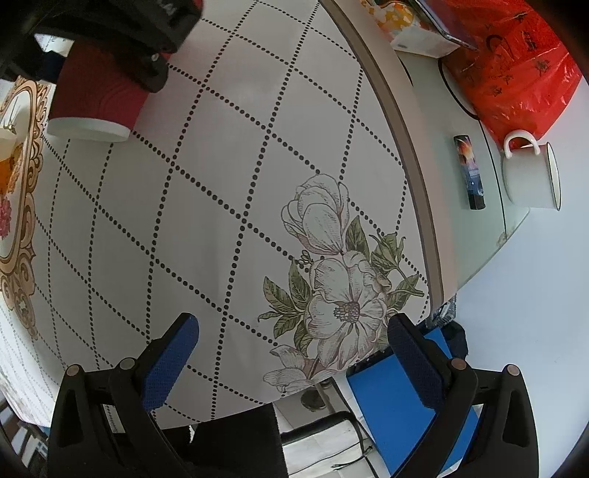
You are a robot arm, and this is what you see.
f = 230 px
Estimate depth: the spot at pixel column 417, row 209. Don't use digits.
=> Twenty centimetres.
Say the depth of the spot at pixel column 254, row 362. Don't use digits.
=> Eighteen centimetres.
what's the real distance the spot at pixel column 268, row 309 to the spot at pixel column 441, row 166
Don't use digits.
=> Twenty-four centimetres.
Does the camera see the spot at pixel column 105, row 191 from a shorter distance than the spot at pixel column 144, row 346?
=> Yes.
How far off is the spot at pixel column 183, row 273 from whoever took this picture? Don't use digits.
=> Sixteen centimetres.
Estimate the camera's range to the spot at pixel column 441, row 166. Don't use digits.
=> Twenty centimetres.
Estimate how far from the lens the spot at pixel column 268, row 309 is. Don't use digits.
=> Eighteen centimetres.
